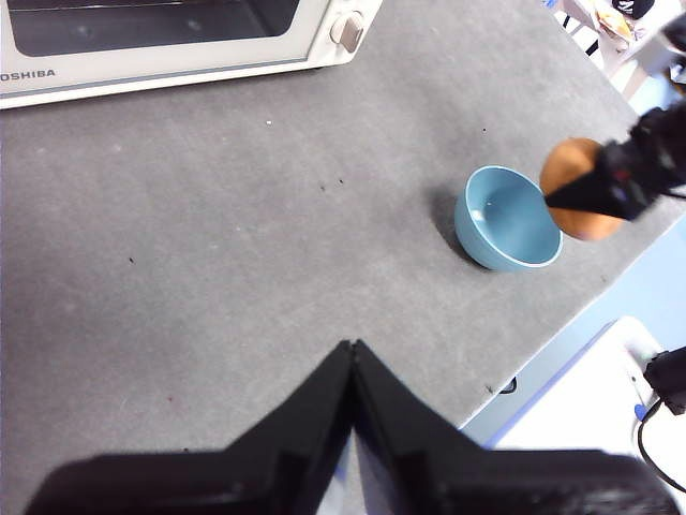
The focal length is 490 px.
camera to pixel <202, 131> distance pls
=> It's about 45.1 cm away.
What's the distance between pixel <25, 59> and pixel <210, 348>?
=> The distance is about 23.9 cm.
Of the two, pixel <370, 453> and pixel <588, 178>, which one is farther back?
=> Pixel <588, 178> is more distant.
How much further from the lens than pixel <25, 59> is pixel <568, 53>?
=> 48.1 cm, approximately.
